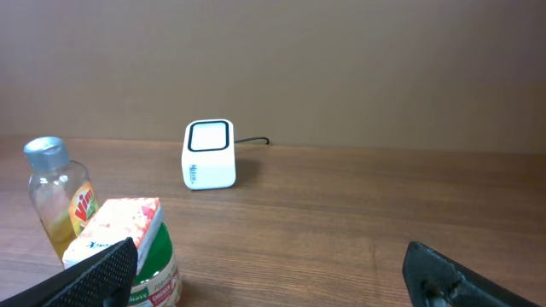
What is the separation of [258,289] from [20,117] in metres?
0.829

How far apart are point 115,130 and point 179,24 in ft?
1.073

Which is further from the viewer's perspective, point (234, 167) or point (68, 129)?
point (68, 129)

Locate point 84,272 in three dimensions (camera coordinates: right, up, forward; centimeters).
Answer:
(-4.7, -3.0, 6.9)

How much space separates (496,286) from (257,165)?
497mm

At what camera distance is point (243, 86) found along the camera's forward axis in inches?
23.58

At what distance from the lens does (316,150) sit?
2.010 ft

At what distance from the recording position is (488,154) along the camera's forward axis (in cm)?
57.0

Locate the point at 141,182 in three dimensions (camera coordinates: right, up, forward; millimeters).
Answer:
(-241, -55, 514)

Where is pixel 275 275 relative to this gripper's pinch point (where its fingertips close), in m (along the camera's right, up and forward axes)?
(0.007, -0.105, 0.220)

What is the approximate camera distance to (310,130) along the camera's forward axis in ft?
2.027

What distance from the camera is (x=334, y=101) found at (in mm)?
580

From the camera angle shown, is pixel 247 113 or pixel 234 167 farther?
pixel 247 113

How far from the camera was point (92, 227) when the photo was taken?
0.759 feet

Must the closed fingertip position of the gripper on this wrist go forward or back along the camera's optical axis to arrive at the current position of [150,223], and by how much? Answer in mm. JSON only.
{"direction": "forward", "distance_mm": 144}

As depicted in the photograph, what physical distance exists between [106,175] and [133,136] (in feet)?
0.600

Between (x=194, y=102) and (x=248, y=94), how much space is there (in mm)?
130

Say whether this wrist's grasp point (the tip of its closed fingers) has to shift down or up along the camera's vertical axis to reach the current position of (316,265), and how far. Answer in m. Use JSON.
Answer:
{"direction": "down", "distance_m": 0.098}

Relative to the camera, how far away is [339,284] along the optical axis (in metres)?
0.301

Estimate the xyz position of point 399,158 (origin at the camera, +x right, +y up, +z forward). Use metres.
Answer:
(0.265, -0.011, 0.565)

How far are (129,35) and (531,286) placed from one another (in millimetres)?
763

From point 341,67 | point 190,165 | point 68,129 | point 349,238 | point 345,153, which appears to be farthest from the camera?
point 68,129

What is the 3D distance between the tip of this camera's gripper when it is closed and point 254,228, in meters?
0.302

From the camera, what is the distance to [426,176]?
500mm

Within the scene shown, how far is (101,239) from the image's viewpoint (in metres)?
0.218

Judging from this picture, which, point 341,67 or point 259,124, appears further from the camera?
point 259,124

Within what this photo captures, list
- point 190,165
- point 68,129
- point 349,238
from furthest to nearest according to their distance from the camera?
1. point 68,129
2. point 190,165
3. point 349,238
